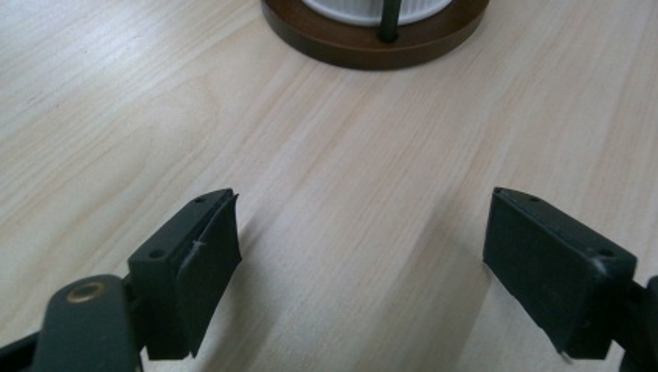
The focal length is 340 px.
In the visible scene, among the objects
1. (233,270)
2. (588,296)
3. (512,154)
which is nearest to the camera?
(588,296)

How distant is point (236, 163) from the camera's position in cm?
12.2

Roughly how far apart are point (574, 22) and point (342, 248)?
6.10 inches

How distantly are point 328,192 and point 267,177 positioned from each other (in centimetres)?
2.2

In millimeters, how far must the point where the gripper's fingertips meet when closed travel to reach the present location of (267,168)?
36

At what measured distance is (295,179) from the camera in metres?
0.120

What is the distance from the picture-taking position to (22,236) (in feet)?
0.361

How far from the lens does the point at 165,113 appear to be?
0.132m

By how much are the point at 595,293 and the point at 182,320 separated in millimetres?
77

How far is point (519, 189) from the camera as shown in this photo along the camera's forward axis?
118 mm

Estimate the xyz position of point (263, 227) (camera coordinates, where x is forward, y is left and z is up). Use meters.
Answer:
(0.112, 0.022, -0.014)

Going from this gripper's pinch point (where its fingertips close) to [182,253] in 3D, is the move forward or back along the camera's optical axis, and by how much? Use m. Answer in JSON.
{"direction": "back", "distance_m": 0.048}

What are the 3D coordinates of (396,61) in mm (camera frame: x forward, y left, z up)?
(138, -28, 51)

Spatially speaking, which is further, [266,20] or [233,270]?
[266,20]

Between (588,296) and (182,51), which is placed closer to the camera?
(588,296)

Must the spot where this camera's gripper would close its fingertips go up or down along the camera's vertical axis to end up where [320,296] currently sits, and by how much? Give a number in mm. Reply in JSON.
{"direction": "down", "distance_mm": 26}

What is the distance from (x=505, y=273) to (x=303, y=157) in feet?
0.243

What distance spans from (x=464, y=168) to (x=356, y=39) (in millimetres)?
66

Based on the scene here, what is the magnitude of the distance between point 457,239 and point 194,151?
0.321ft

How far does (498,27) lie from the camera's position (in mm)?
155

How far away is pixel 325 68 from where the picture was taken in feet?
0.467

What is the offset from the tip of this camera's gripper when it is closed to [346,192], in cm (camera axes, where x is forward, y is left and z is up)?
(0.4, 0.4, 0.5)

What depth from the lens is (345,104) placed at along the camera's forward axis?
0.134m

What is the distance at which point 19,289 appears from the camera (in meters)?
0.103

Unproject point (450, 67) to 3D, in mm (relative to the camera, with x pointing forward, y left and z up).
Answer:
(143, -52, 51)

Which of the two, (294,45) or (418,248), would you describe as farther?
(294,45)

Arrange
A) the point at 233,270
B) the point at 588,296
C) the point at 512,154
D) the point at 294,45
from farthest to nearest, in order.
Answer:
the point at 294,45, the point at 512,154, the point at 233,270, the point at 588,296
